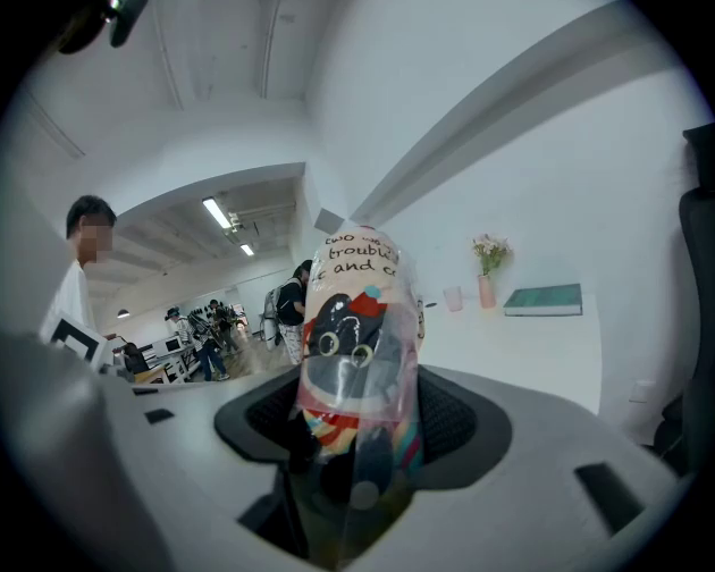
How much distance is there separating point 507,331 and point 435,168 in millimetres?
742

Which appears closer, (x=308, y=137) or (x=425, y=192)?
(x=425, y=192)

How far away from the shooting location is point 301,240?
3503 mm

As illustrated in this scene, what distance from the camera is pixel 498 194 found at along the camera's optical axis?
1.579ft

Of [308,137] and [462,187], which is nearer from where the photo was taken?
[462,187]

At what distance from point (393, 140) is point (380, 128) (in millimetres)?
119

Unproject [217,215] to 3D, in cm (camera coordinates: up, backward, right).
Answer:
(126.3, -241.2, -251.2)

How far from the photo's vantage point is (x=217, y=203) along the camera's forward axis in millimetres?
2187

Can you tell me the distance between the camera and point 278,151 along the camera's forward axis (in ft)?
3.764

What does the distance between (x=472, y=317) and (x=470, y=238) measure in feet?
1.133

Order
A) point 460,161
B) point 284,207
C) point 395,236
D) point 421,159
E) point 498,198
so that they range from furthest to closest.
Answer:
point 284,207 > point 395,236 > point 421,159 > point 460,161 > point 498,198

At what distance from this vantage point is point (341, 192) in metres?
1.242

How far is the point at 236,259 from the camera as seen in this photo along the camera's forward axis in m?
4.743

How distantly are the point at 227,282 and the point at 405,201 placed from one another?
227.63 inches

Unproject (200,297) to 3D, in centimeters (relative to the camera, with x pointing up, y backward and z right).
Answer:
(-39.6, -424.3, -493.8)

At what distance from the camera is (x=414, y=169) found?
760 mm

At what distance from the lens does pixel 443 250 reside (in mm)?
811

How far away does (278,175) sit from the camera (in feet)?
4.279

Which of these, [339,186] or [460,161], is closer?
[460,161]

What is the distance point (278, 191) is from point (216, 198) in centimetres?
115.8

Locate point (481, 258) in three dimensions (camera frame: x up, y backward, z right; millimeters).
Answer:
(102, -552, 464)

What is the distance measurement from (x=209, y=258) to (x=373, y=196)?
19.485 feet

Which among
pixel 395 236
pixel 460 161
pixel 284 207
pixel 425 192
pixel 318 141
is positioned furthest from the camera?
pixel 284 207
